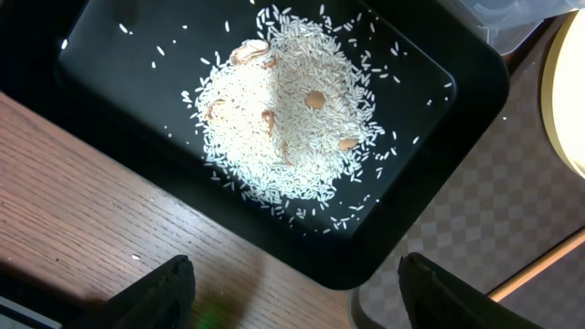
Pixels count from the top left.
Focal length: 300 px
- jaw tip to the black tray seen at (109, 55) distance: 19.7 centimetres.
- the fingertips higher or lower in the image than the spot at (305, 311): Higher.
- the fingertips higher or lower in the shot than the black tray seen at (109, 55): Lower.
